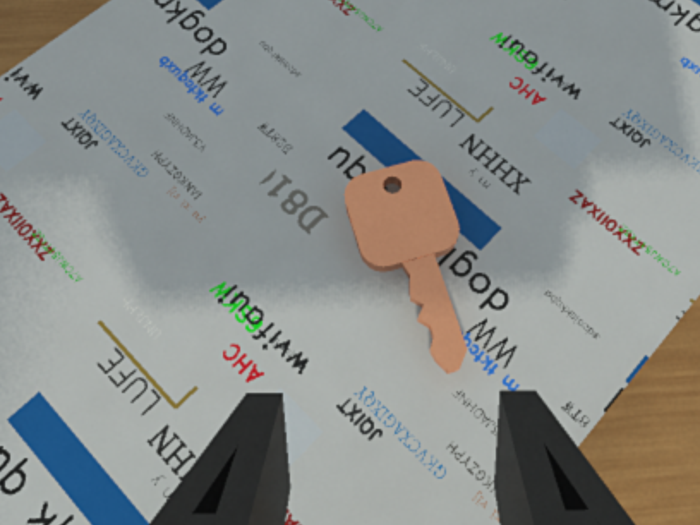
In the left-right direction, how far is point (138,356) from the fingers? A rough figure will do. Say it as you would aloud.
two inches left
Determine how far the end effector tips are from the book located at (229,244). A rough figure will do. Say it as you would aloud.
three inches
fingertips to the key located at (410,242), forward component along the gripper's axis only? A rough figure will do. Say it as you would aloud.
two inches
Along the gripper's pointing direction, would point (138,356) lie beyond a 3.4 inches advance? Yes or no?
no
